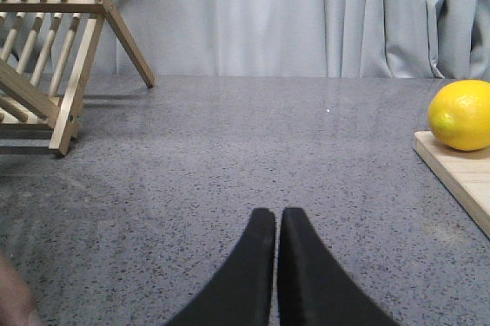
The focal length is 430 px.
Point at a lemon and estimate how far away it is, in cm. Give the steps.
Position in the image: (470, 112)
Opposite edges: (470, 80), (470, 150)
Span in pixels = 150 - 80 = 70 px
Actual span ≈ 6.4 cm
Depth = focal length · actual span / span in pixels = 430 · 6.4 / 70 = 39.3 cm
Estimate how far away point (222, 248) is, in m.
0.286
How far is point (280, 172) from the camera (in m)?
0.395
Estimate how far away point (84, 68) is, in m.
0.464
